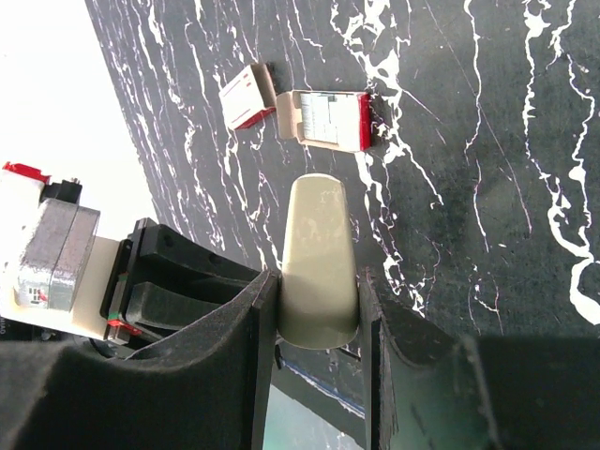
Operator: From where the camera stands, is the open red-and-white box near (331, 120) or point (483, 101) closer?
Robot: Point (483, 101)
